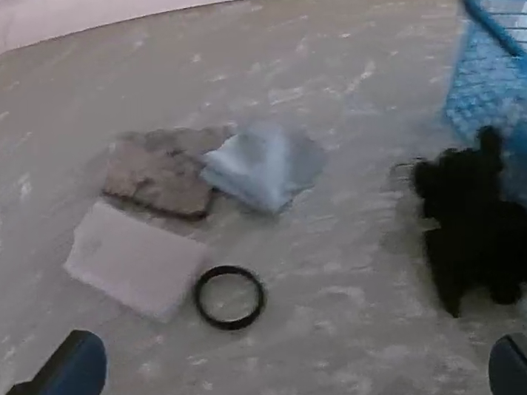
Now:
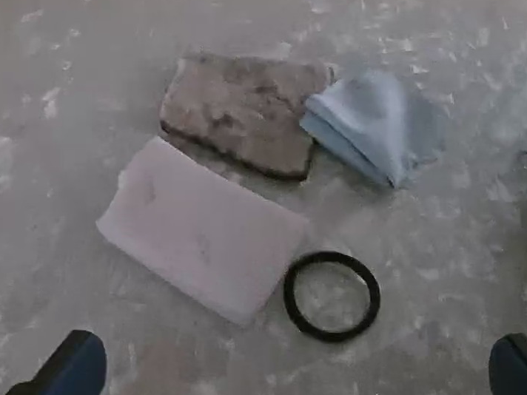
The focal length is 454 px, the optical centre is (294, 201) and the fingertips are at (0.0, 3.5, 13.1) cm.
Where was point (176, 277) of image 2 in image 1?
[119, 296]
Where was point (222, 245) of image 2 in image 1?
[146, 271]
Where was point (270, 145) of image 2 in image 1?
[179, 194]
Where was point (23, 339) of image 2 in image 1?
[23, 350]
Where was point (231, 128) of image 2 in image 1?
[151, 187]
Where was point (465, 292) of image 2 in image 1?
[342, 283]
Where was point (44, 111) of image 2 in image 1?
[21, 191]
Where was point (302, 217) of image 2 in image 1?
[201, 244]
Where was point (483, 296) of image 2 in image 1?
[359, 285]
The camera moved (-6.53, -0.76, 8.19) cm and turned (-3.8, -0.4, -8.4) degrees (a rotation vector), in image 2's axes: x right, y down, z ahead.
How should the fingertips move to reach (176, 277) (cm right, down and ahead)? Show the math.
Match in image 1: (119, 296)
Lens distortion: too large to triangulate
Estimated depth ~ 20.6 cm
Right of the camera ~ -5.5 cm
Down from the camera ~ 3.6 cm
Offset = (right, down, depth) - fingertips = (-5.5, 3.6, 20.6) - (0.0, 3.5, 13.1) = (-5.5, 0.1, 7.5) cm
Between the fingers? no
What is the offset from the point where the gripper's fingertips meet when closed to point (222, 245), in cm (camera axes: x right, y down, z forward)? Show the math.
Match in image 1: (146, 271)
Lens distortion: too large to triangulate
Estimated depth ~ 21.8 cm
Right of the camera = (x - centre x) * depth / focal length = (222 - 294) * 21.8 / 454 = -3.5 cm
Down from the camera = (y - centre y) * depth / focal length = (245 - 201) * 21.8 / 454 = 2.1 cm
Offset = (right, down, depth) - fingertips = (-3.5, 2.1, 21.8) - (0.0, 3.5, 13.1) = (-3.5, -1.4, 8.7) cm
Between the fingers? no
